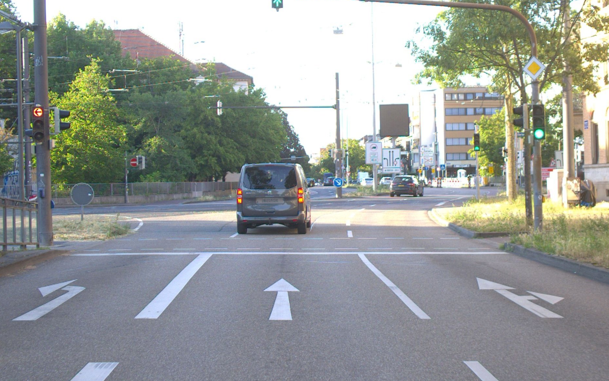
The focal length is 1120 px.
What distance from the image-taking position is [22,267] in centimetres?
1794

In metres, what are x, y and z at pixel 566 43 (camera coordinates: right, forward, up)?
(6.99, 29.81, 3.90)

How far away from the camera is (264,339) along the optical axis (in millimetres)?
10846

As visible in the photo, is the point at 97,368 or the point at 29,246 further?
the point at 29,246

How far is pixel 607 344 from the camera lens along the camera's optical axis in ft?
34.1

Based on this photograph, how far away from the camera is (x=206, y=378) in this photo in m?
8.63

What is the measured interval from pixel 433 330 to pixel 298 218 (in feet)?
57.3

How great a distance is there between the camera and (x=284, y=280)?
16.8m

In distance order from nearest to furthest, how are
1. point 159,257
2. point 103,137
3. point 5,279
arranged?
point 5,279 < point 159,257 < point 103,137

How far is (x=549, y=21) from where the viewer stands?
29969mm

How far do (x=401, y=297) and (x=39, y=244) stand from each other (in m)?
10.1

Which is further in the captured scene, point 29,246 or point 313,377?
point 29,246

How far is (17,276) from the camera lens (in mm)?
17459

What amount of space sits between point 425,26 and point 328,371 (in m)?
20.9

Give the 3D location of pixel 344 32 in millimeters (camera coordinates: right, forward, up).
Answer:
(1664, 46409, 6530)

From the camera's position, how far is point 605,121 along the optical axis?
172 ft

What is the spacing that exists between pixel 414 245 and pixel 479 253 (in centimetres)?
293

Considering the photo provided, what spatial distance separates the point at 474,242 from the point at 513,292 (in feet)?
38.4

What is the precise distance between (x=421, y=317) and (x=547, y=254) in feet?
28.6

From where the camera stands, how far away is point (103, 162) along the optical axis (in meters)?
73.1

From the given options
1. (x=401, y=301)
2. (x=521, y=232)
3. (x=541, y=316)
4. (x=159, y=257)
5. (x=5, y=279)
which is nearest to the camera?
(x=541, y=316)

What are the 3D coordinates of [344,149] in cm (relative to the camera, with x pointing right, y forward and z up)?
(256, 7181, 264)

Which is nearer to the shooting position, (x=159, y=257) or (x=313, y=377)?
(x=313, y=377)
